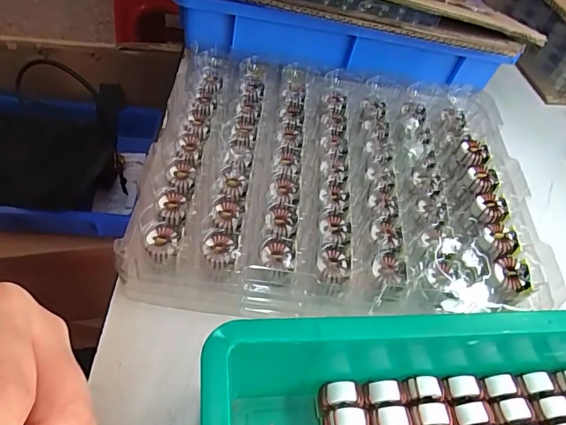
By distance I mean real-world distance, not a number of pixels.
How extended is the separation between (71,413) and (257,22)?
40.4 centimetres

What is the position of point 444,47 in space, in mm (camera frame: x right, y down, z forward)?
(171, -176, 460)

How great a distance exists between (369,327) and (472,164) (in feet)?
0.718

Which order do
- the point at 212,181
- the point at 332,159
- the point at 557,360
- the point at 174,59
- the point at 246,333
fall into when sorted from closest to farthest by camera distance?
the point at 246,333 → the point at 557,360 → the point at 212,181 → the point at 332,159 → the point at 174,59

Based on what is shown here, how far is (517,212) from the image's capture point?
343 mm

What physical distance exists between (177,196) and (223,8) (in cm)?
20.9

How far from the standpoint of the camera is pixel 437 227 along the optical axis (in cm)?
34.2

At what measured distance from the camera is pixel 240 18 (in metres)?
0.433

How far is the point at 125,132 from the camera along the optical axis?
79.3cm

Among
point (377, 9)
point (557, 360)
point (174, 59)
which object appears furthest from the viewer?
point (174, 59)

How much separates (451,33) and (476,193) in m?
0.180

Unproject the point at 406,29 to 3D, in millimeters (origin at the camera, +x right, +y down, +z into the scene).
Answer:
(123, -182, 431)

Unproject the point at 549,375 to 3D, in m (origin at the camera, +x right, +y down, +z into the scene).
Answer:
(0.172, 0.105, 0.279)

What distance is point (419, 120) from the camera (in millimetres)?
433

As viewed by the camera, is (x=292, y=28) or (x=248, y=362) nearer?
(x=248, y=362)

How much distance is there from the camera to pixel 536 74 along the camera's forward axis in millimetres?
597

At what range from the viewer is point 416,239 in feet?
1.085

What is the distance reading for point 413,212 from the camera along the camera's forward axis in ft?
1.145

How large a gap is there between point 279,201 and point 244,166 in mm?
46

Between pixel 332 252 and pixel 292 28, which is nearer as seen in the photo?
pixel 332 252

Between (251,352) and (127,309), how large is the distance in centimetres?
12.5

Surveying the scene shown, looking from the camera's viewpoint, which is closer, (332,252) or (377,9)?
(332,252)

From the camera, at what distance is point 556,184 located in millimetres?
452
